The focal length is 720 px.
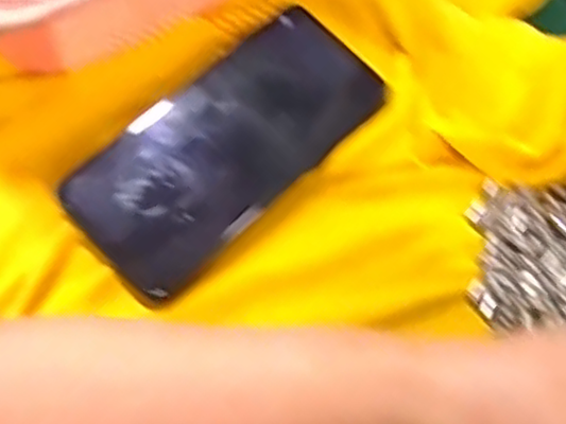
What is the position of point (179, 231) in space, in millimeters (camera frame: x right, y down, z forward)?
(-49, 9, 341)

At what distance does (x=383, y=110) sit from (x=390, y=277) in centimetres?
8.5

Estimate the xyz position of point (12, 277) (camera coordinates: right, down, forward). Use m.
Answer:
(-0.125, 0.030, 0.333)

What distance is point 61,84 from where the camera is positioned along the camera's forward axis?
14.47 inches

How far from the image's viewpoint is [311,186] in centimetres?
35.5

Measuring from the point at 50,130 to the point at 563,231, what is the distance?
25.9 cm

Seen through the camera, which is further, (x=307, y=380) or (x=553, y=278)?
(x=553, y=278)

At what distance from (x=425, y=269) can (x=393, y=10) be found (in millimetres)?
137

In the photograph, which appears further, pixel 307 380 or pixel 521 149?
pixel 521 149

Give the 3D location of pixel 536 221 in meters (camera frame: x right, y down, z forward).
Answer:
(0.125, 0.004, 0.353)

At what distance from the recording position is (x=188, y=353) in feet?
0.83

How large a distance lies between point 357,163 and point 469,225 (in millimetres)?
63

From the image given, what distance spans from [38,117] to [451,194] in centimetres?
21.1

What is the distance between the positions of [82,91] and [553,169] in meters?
0.24

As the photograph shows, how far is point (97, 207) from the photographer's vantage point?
34.0cm

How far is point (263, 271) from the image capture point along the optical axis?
0.34m

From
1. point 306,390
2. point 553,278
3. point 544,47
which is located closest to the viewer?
point 306,390

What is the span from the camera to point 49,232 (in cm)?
34.2

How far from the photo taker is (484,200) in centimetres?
35.9

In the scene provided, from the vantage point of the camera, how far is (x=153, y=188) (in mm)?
343

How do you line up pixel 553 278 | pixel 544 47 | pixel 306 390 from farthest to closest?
pixel 544 47, pixel 553 278, pixel 306 390

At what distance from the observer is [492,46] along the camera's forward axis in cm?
37.0
